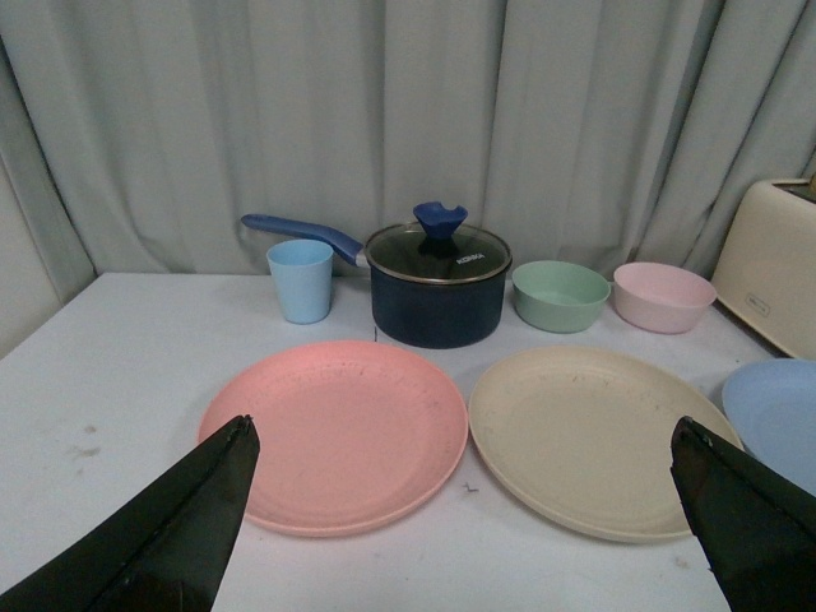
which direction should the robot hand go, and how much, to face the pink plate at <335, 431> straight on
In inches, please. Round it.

left by 3 inches, then down by 10 inches

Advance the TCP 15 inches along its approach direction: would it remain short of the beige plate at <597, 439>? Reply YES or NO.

NO

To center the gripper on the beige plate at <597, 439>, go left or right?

right

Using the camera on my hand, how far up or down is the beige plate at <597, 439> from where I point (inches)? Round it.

down by 10 inches

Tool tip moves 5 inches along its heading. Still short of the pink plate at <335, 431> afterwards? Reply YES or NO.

YES

